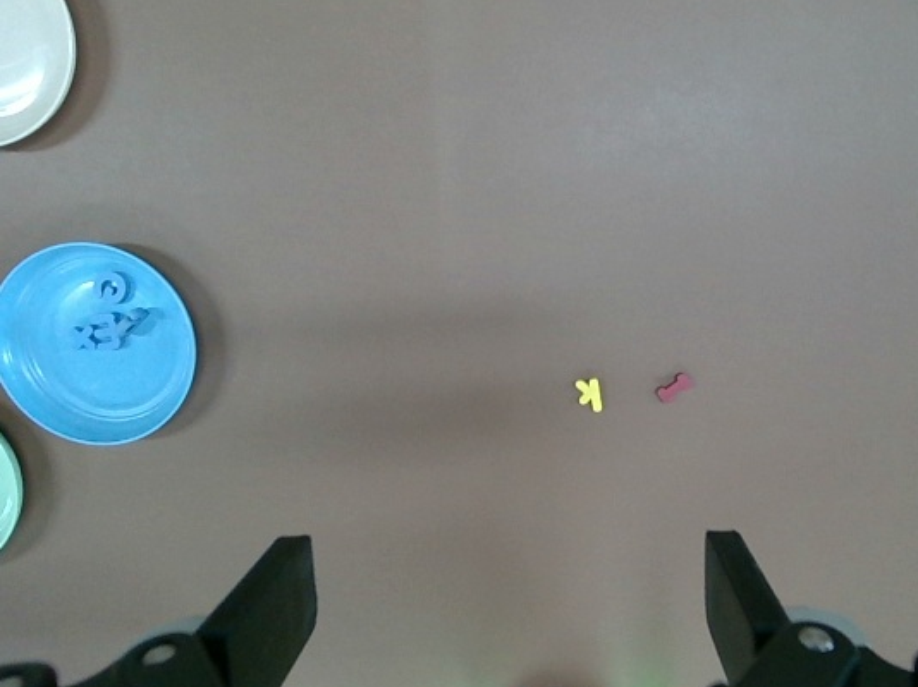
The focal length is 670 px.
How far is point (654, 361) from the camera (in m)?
0.65
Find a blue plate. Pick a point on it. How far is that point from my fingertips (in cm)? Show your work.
Where the fingertips would meet: pixel (510, 545), depth ≈ 16.4 cm
Blue plate: pixel (97, 334), depth ≈ 63.8 cm
Ahead = object depth - fingertip depth = 63.8 - 16.4 = 47.4 cm
Right of the fingertips ≈ -43.2 cm
Down from the fingertips ≈ -3.0 cm
Total distance = √(ahead² + right² + down²) = √(47.4² + (-43.2)² + (-3.0)²) = 64.2 cm
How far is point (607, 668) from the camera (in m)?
0.70
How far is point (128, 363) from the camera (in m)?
0.65
